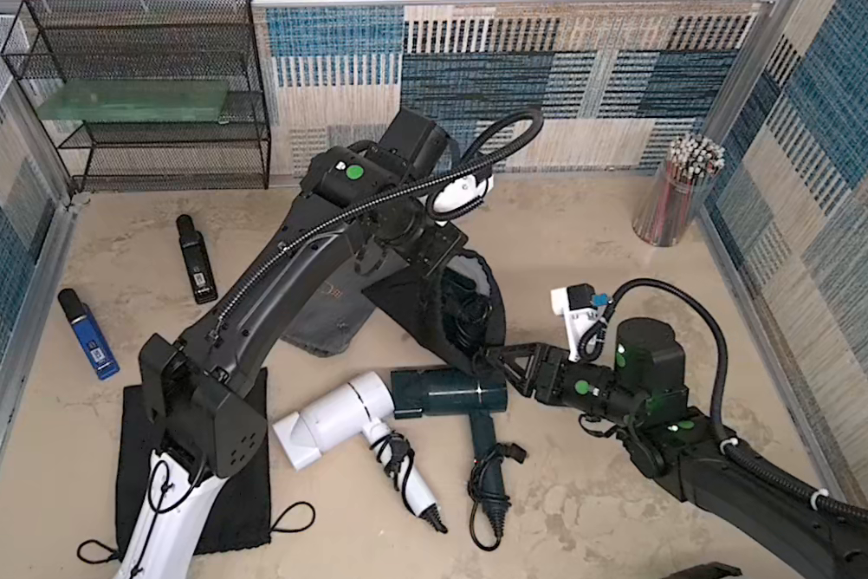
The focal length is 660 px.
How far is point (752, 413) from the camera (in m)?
0.943
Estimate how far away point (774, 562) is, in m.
0.532
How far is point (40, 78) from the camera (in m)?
1.092
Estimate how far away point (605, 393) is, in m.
0.728
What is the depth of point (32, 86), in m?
1.095
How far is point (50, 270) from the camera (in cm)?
114.2
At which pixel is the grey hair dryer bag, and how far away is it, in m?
(326, 322), 1.028 m
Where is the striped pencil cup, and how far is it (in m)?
(664, 217), 1.080 m
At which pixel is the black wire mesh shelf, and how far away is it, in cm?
(131, 92), 108.9 cm
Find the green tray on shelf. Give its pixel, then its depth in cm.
(144, 100), 108.5 cm
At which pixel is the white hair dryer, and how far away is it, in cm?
(333, 413), 89.1 cm
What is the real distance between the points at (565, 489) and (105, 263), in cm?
81.1
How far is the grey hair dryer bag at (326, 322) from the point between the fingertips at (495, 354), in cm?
29.2
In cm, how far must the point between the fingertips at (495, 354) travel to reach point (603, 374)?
14.3
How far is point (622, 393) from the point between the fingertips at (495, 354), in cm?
16.9
